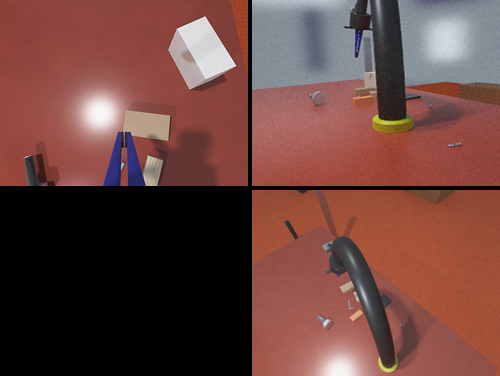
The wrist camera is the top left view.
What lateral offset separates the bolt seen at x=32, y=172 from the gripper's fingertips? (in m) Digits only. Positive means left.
+0.175

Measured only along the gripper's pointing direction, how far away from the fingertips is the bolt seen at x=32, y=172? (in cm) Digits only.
10.8

